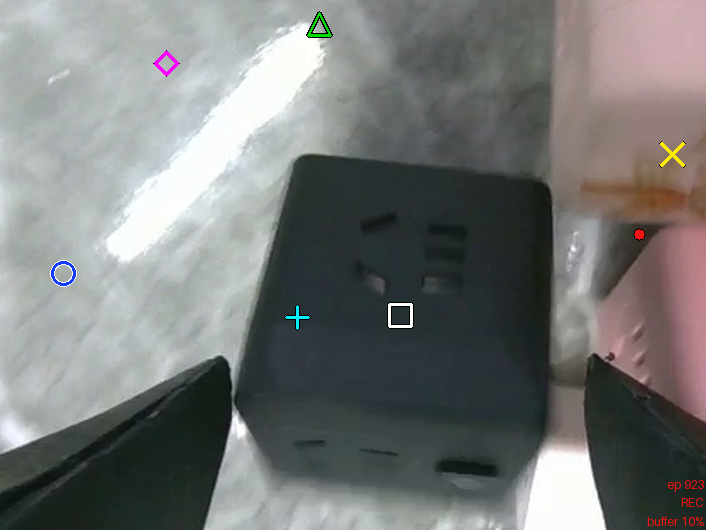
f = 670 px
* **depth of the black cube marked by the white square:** 13 cm
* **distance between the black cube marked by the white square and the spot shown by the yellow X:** 6 cm
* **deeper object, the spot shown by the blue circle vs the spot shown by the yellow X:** the spot shown by the blue circle
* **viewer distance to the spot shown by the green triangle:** 17 cm
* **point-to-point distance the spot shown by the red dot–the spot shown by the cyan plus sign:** 11 cm
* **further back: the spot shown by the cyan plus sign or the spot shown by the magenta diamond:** the spot shown by the magenta diamond
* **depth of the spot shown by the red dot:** 18 cm
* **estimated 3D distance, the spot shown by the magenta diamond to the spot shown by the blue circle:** 8 cm
